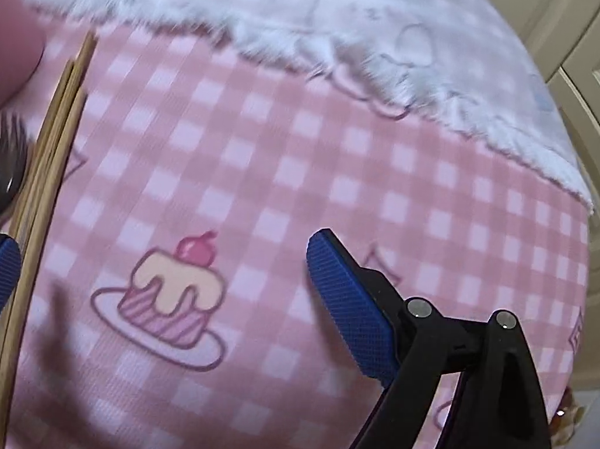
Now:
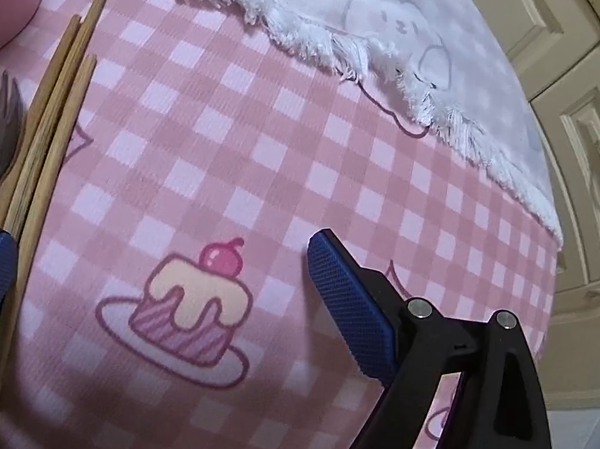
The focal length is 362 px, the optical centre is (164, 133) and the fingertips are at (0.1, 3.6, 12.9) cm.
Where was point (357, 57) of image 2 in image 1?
[322, 53]
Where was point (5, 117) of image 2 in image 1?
[17, 149]
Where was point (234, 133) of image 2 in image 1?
[205, 139]
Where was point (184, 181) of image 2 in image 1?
[162, 186]
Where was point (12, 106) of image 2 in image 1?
[21, 139]
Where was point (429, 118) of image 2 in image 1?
[407, 98]
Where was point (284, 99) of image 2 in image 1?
[252, 104]
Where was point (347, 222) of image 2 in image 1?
[320, 210]
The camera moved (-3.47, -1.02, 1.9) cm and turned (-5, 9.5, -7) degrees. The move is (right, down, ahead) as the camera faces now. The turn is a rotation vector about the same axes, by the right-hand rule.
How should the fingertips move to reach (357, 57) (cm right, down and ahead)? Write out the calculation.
In image 1: (322, 53)
Lens distortion: too large to triangulate
Estimated depth ≈ 14.6 cm
Right of the camera ≈ 8.8 cm
Down from the camera ≈ -3.5 cm
Offset = (right, down, depth) - fingertips = (8.8, -3.5, 14.6) - (0.1, 3.6, 12.9) = (8.7, -7.1, 1.7) cm
Between the fingers? no
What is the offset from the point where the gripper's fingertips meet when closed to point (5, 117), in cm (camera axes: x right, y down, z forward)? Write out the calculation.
In image 1: (17, 149)
Lens distortion: small
Corrected for the turn = (17, 149) rotated by (5, -9.5, 7) degrees = (-58, 94)
Parallax in x = -58 - 5 = -63 px
Pixels from centre = -58 - 164 = -222 px
Depth = (focal length × move right - pixels from centre × move ahead) / parallax = (362 × (-3.47) - (-222) × 1.9) / (-63) = (-1256.14 - (-421.8)) / (-63) = -834.34 / (-63) = 13.2 cm
Right of the camera ≈ -6.3 cm
Down from the camera ≈ -0.6 cm
Offset = (right, down, depth) - fingertips = (-6.3, -0.6, 13.2) - (0.1, 3.6, 12.9) = (-6.4, -4.2, 0.3) cm
Between the fingers? no
